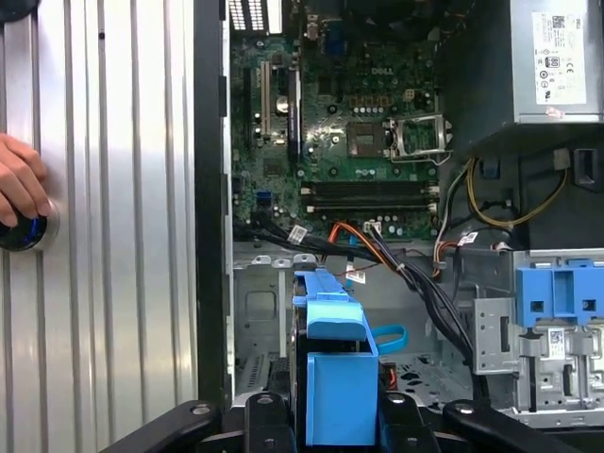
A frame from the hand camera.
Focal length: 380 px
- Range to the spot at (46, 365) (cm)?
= 44.2
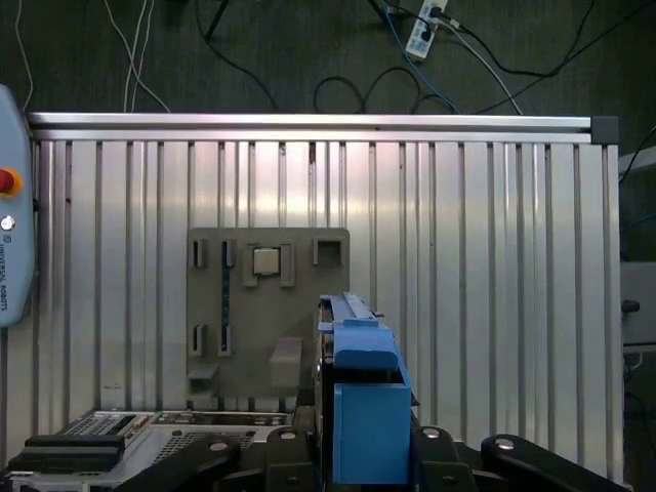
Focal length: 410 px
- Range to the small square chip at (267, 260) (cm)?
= 51.7
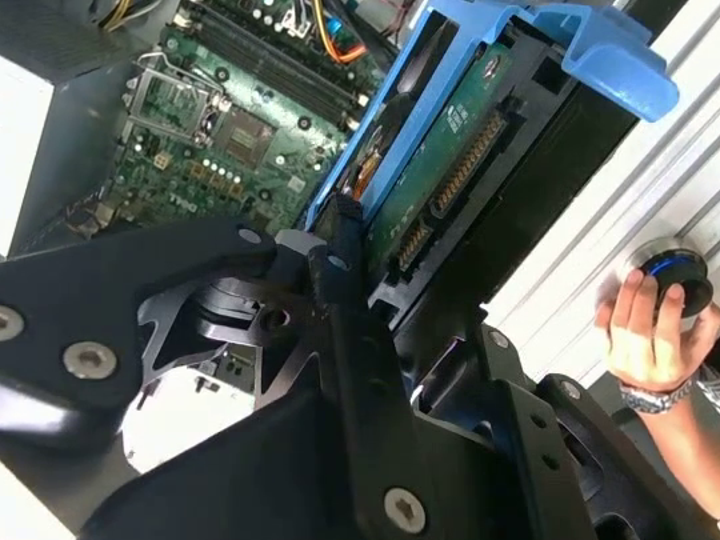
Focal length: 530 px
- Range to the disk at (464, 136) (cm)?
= 12.1
